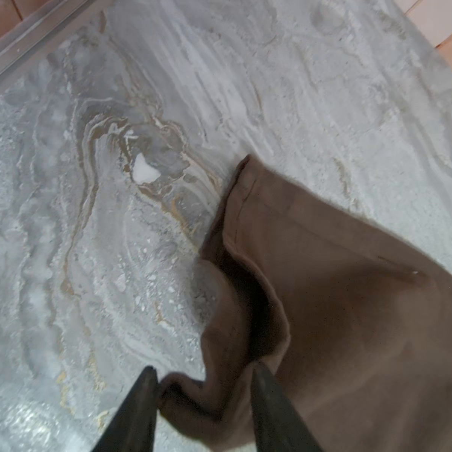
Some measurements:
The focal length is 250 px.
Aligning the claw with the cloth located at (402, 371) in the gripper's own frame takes 17 cm right and 10 cm down.
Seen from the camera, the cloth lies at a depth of 21 cm.
